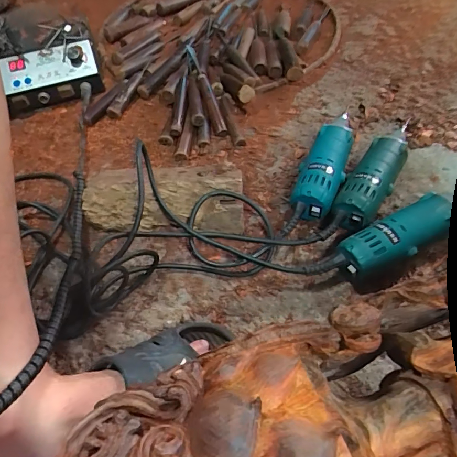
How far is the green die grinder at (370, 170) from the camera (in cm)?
50.9
